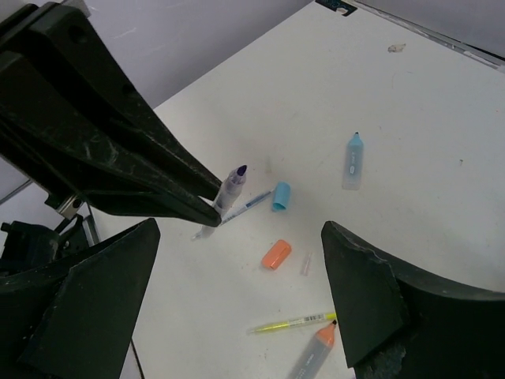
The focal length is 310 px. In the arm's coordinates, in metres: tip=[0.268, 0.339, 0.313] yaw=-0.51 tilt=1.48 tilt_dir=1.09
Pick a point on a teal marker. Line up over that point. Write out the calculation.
Teal marker: pixel (353, 169)
Going straight down, the gripper lands at: (313, 331)
Offset right in the picture ≈ 0.083 m
Offset up in the picture ≈ 0.218 m
Picture right, in the arm's axes = (cos(yaw), sin(yaw)) = (cos(-0.51), sin(-0.51)) = (0.873, -0.488)
Picture up, in the arm's axes = (-sin(yaw), cos(yaw)) = (0.488, 0.873)
Move = offset right * picture right + offset up * picture up = 0.083 * (0.873, -0.488) + 0.218 * (0.488, 0.873) = (0.179, 0.150) m
Goal = tip + move = (0.268, 0.339) + (0.179, 0.150) = (0.447, 0.489) m
Length of the move = sqrt(0.179^2 + 0.150^2) = 0.234 m
Already lined up (within 0.02 m)? 0.234 >= 0.02, so no
